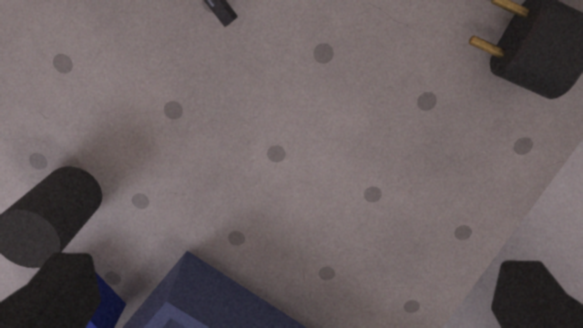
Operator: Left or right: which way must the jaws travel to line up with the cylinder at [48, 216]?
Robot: left
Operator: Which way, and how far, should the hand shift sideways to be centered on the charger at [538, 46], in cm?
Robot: right by 10.3 cm
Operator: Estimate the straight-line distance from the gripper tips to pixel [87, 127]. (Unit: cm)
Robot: around 17.9 cm
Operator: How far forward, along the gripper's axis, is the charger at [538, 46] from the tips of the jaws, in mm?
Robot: around 115 mm
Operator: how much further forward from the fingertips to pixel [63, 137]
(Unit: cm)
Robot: around 14.1 cm
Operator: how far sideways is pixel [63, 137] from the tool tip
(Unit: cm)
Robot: left by 12.5 cm
